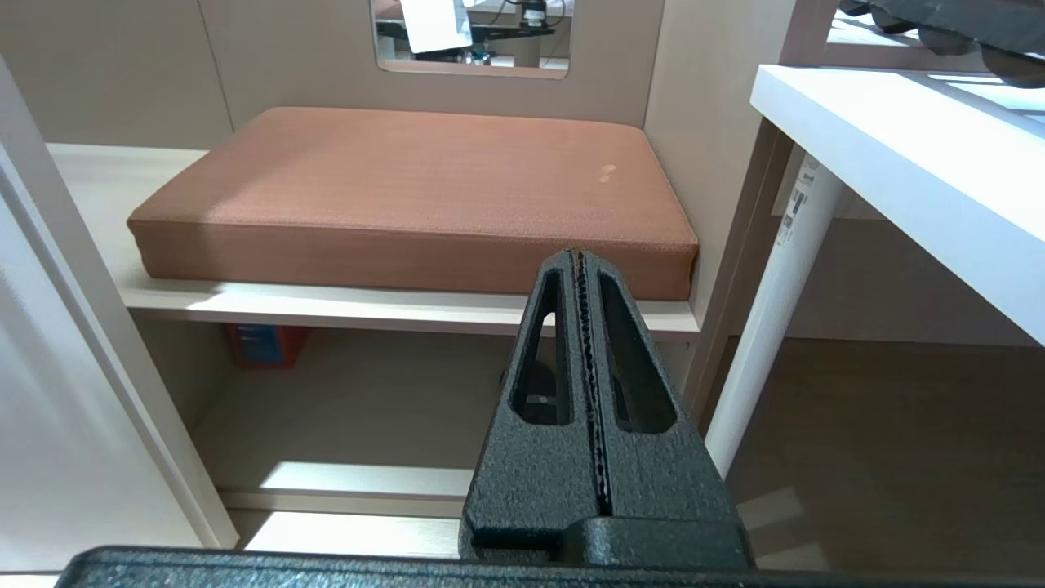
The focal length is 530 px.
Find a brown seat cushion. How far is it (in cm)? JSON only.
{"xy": [382, 198], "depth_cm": 64.4}
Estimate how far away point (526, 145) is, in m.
0.812
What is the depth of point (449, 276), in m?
0.632
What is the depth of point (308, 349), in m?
1.015
